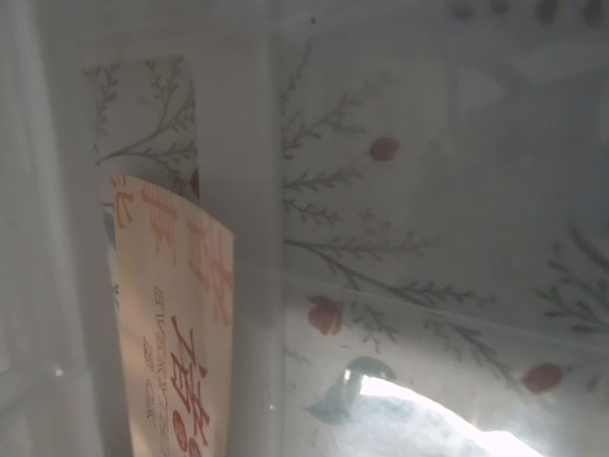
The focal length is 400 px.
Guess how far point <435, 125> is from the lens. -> That's 10.0 cm.
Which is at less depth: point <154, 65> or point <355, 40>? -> Point <355, 40> is closer.
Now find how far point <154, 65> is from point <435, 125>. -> I get 8.8 cm.
